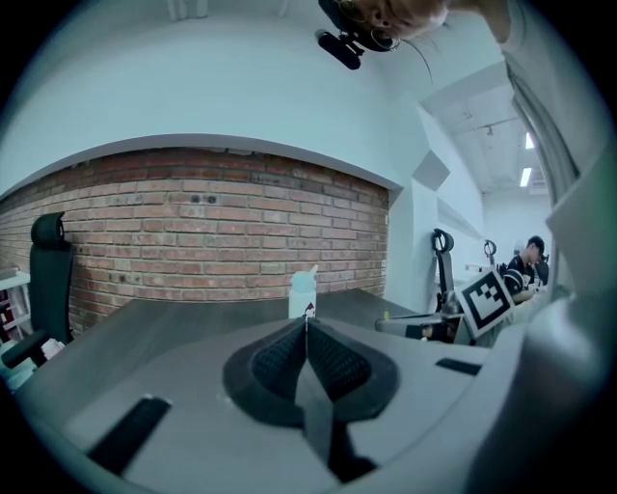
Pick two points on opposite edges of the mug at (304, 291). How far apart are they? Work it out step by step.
Actual size: about 7.7 cm
Edges: (289, 291), (315, 292)
Size in pixels = sqrt((315 - 289)^2 + (292 - 291)^2) = 26 px
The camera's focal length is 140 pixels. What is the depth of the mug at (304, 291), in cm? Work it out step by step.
Depth = focal length * actual size / size in pixels = 140 * 7.7 / 26 = 41.5 cm
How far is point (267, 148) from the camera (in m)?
0.523
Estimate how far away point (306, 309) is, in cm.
40.4
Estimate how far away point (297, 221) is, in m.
0.683
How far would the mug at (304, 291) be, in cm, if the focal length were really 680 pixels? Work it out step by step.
Depth = focal length * actual size / size in pixels = 680 * 7.7 / 26 = 201.4 cm
